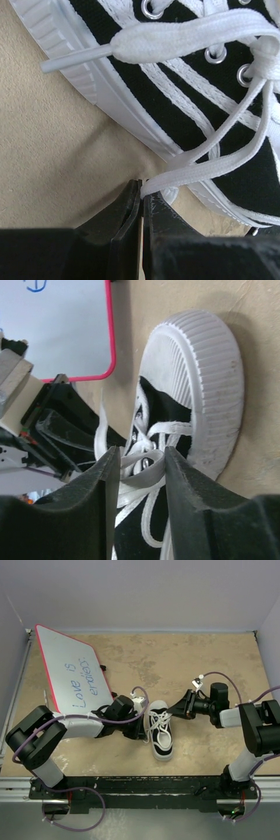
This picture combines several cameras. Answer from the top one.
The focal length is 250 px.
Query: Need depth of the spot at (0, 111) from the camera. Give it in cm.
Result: 11.2 cm.
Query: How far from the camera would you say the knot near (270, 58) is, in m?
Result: 0.084 m.
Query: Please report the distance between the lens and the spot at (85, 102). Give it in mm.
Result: 130 mm.
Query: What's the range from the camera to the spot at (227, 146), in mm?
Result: 104 mm.
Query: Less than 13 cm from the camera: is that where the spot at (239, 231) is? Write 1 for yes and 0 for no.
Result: 0
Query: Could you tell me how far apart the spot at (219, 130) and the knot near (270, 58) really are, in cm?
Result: 3.2 cm.
